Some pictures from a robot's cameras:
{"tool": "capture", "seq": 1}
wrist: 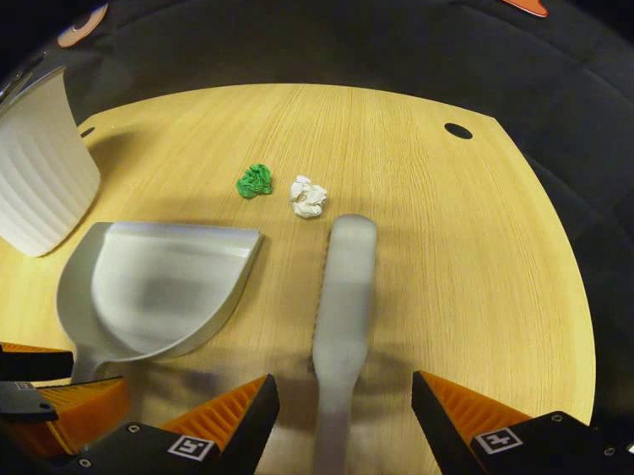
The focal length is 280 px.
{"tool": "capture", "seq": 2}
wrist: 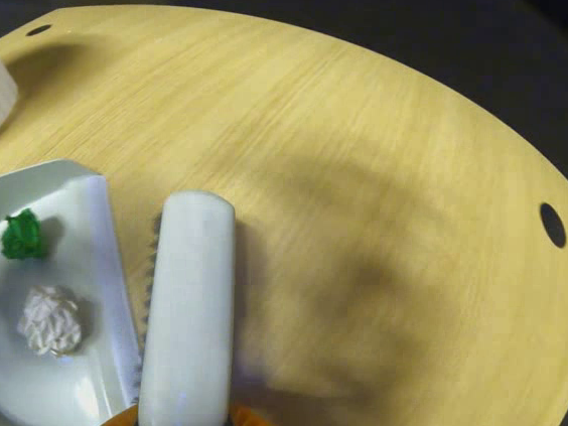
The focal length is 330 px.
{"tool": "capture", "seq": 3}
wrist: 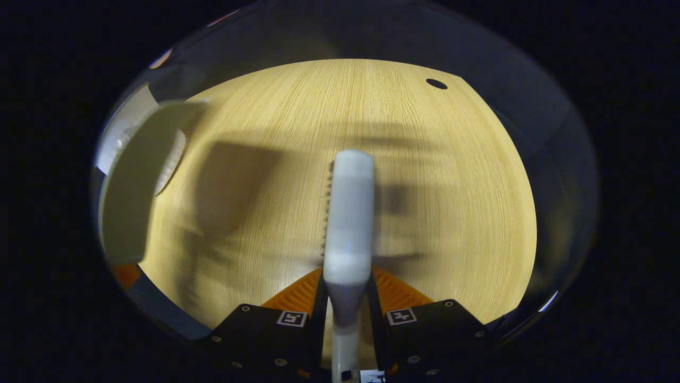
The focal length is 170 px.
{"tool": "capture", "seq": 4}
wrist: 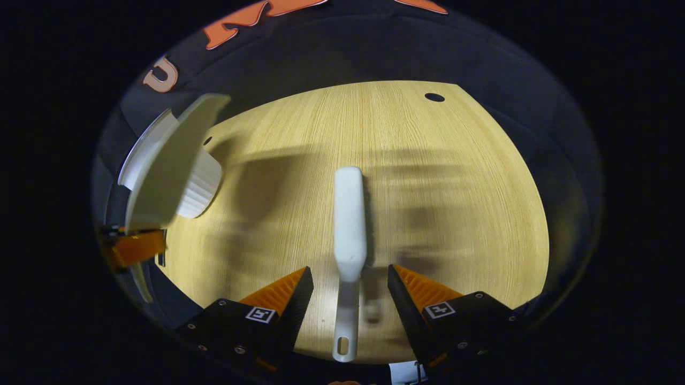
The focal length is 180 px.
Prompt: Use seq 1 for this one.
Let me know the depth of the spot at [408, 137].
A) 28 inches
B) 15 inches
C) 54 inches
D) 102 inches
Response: B) 15 inches

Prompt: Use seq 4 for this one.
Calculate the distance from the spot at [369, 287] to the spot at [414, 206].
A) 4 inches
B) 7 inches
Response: A) 4 inches

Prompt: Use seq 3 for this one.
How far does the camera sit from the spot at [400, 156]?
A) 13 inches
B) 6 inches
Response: B) 6 inches

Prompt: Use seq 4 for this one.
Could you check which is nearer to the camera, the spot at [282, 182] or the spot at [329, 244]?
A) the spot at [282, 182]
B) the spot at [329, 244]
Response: B) the spot at [329, 244]

